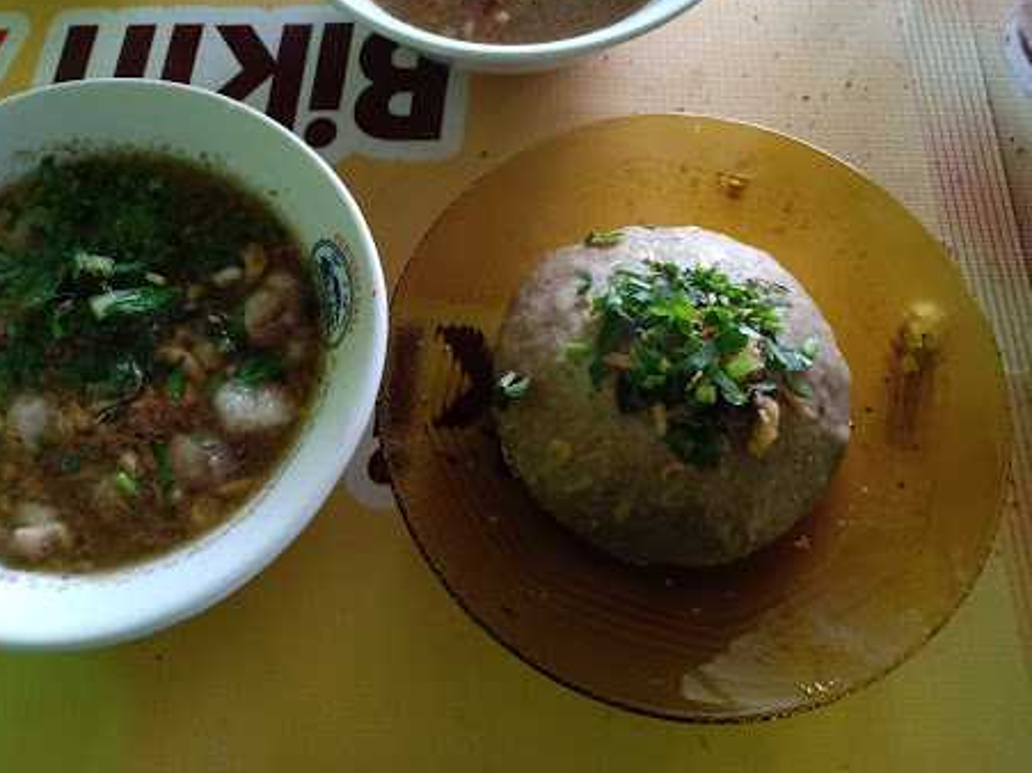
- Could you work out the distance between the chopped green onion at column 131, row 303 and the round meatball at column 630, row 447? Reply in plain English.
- About 0.168 m.
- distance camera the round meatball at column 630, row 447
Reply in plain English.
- Somewhere near 0.505 m.
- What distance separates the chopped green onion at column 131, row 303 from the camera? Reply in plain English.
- The depth is 0.517 m.
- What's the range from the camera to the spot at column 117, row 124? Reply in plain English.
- The camera is 0.531 m from the spot at column 117, row 124.
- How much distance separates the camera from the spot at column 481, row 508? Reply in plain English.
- I'd say 0.514 m.
